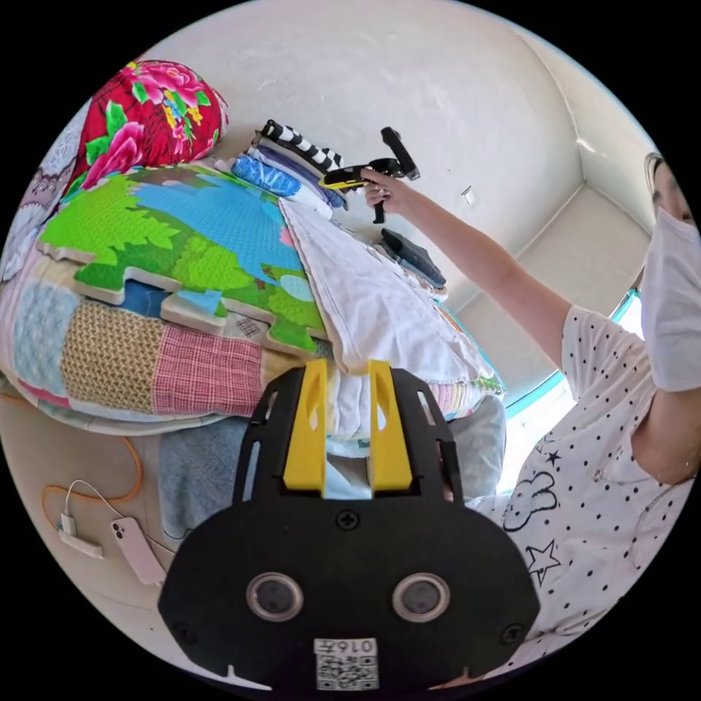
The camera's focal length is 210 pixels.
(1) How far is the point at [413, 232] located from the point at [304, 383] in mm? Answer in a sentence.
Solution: They're about 1504 millimetres apart.
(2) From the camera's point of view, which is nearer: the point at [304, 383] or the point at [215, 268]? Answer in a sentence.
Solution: The point at [304, 383] is in front.
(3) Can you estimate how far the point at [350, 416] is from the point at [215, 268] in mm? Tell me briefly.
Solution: About 215 millimetres apart.
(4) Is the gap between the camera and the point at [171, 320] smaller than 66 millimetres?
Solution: no
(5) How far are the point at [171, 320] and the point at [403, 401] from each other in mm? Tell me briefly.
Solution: 166 millimetres or so.
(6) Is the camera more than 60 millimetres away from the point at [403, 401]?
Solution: yes
